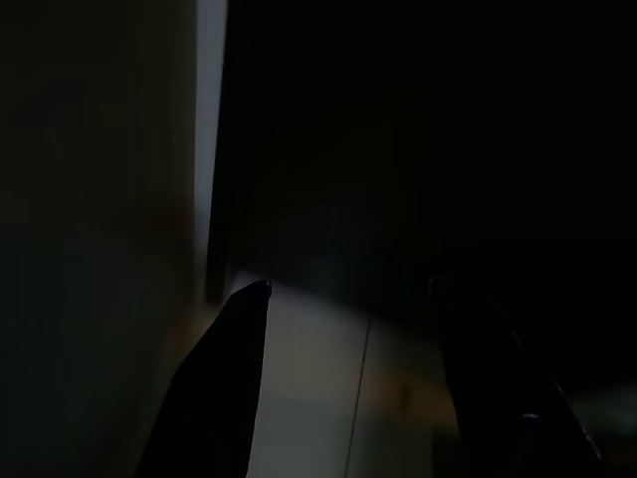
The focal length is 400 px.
point (578, 423) range from camera: 0.07 m.
